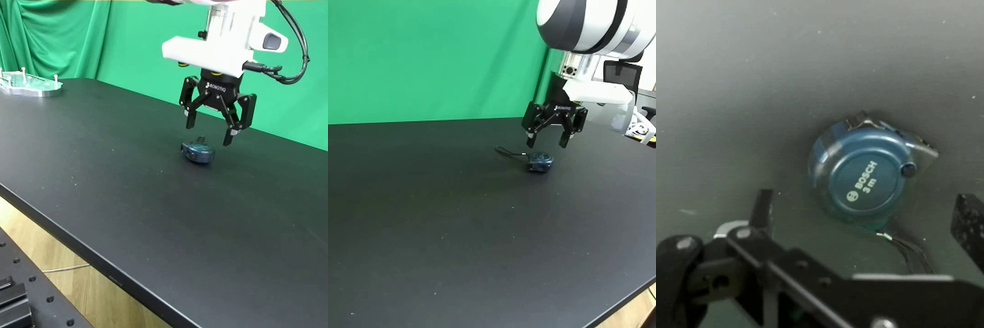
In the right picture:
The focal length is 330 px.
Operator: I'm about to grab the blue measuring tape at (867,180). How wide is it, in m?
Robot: About 0.060 meters
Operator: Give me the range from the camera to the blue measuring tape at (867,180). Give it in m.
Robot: About 0.186 meters
